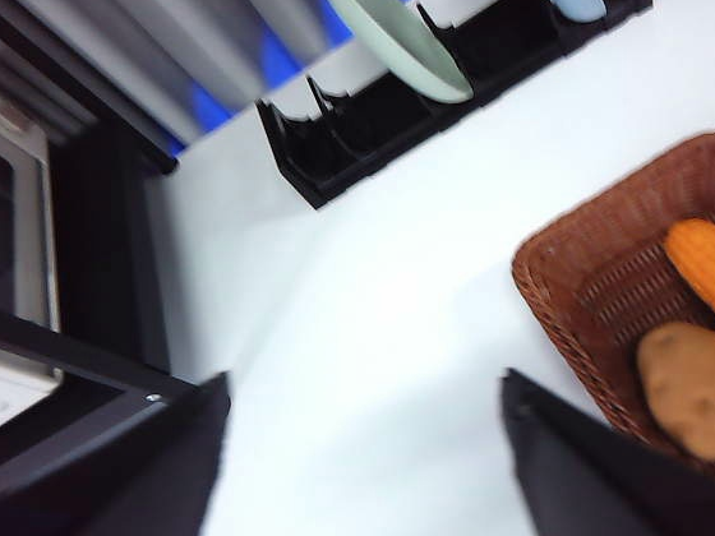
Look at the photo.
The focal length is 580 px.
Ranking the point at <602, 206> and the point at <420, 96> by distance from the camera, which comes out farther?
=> The point at <420, 96>
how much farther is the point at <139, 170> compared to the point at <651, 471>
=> 24.4 inches
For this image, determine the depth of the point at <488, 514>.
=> 17.6 inches
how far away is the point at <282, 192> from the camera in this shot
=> 27.7 inches
